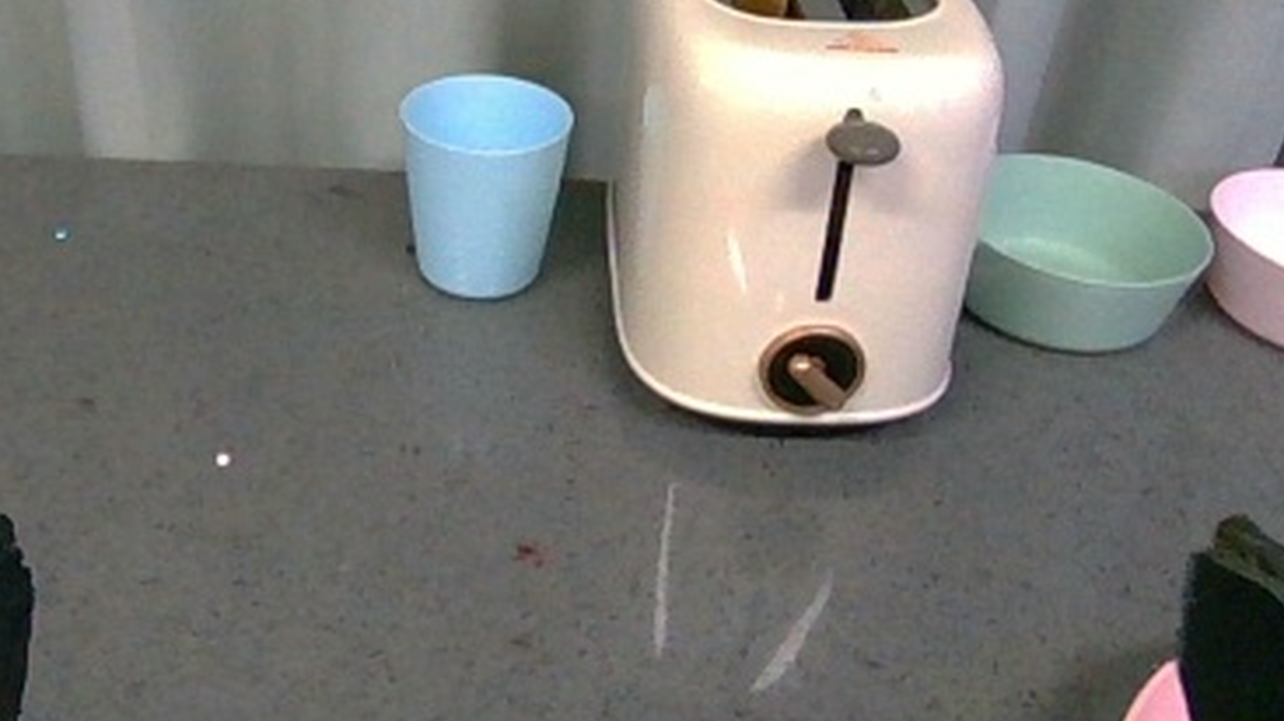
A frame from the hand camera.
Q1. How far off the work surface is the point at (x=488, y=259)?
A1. around 2.4 cm

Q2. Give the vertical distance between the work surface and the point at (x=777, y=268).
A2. around 8.2 cm

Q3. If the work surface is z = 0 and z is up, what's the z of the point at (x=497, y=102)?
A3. around 7.5 cm

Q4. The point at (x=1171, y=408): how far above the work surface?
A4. around 0.0 cm

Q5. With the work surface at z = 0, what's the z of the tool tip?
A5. around 27.2 cm

